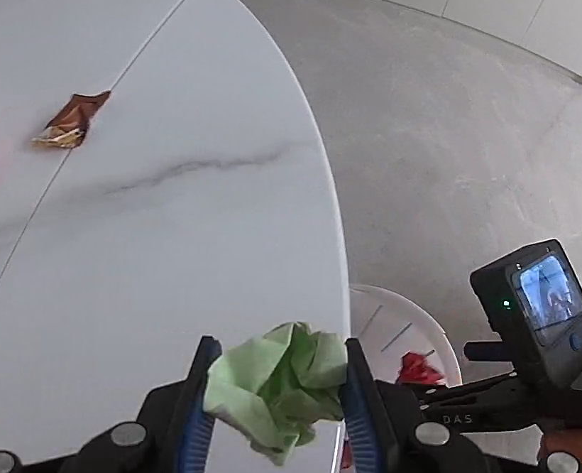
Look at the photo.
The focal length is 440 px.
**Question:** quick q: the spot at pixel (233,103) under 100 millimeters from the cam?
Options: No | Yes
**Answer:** No

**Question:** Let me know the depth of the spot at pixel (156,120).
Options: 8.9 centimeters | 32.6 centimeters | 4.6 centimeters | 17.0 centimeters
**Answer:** 32.6 centimeters

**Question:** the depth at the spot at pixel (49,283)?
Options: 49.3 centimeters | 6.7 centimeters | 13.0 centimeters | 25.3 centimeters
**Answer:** 25.3 centimeters

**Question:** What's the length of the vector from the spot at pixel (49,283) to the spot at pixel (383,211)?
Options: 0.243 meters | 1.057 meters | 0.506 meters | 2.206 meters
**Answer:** 1.057 meters

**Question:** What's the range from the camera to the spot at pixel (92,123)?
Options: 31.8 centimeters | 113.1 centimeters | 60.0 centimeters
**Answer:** 31.8 centimeters

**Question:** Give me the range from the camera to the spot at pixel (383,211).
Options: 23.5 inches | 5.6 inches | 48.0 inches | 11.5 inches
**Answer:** 48.0 inches

